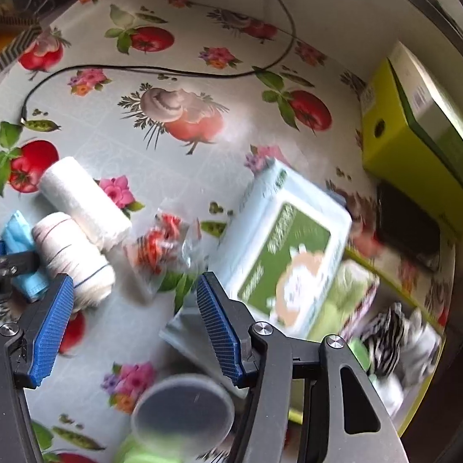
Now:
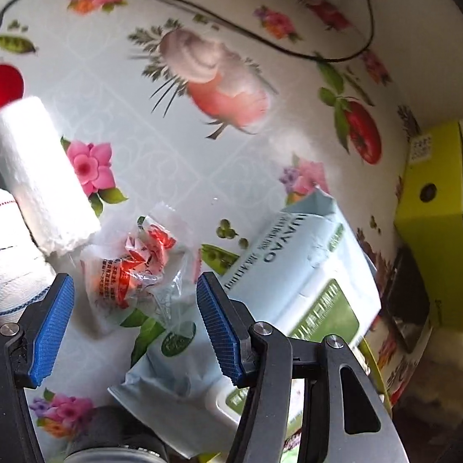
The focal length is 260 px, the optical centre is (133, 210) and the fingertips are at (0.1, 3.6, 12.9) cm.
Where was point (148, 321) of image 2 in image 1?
[180, 281]
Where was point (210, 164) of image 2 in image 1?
[193, 169]
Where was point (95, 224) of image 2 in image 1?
[128, 223]
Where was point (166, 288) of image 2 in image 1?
[182, 249]
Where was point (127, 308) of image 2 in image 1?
[161, 272]
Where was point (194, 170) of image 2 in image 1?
[183, 176]
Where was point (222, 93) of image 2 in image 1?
[189, 123]
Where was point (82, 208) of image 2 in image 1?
[117, 214]
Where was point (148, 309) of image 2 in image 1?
[175, 267]
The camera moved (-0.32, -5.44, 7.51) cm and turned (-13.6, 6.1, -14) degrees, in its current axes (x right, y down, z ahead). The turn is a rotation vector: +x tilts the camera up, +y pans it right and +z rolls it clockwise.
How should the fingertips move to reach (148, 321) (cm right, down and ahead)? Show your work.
Same point in image 1: (180, 281)
Lens distortion: small
With the camera's turn undone = (180, 281) rotated by (13.6, -6.1, 14) degrees = (140, 223)
Parallax in y = 223 - 321 = -98 px
Pixels from centre = 223 - 210 = 13 px
Depth = (focal length × move down - pixels from centre × move ahead) / parallax = (260 × (-5.44) - 13 × 7.51) / (-98) = (-1414.4 - 97.63) / (-98) = -1512.03 / (-98) = 15.4 cm
Right of the camera ≈ 0.9 cm
Down from the camera ≈ 7.0 cm
Offset = (right, down, depth) - fingertips = (0.9, 7.0, 15.4) - (0.1, 3.6, 12.9) = (0.8, 3.4, 2.5) cm
If I closed now, would that point be between the fingertips? no
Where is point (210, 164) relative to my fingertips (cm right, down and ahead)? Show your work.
Same point in image 1: (193, 169)
Lens distortion: small
With the camera's turn undone = (193, 169) rotated by (13.6, -6.1, 14) degrees = (183, 118)
Parallax in y = 118 - 164 = -46 px
Pixels from centre = 118 - 210 = -92 px
Depth = (focal length × move down - pixels from centre × move ahead) / parallax = (260 × (-5.44) - (-92) × 7.51) / (-46) = (-1414.4 - (-690.92)) / (-46) = -723.48 / (-46) = 15.7 cm
Right of the camera ≈ 4.8 cm
Down from the camera ≈ -2.9 cm
Offset = (right, down, depth) - fingertips = (4.8, -2.9, 15.7) - (0.1, 3.6, 12.9) = (4.7, -6.5, 2.8) cm
If I closed now, would that point be between the fingertips? no
